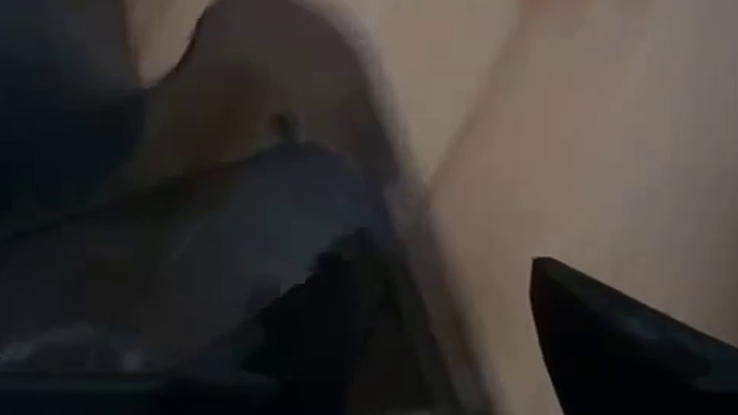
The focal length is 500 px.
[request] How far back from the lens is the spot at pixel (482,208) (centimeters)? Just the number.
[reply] 18
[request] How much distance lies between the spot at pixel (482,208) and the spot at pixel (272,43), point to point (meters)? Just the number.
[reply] 0.10
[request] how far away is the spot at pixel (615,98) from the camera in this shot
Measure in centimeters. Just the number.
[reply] 18
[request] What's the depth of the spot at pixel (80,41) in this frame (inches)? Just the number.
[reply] 7
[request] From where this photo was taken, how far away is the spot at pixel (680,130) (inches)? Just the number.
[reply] 7
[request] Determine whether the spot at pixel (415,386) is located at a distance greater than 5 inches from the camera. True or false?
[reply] true
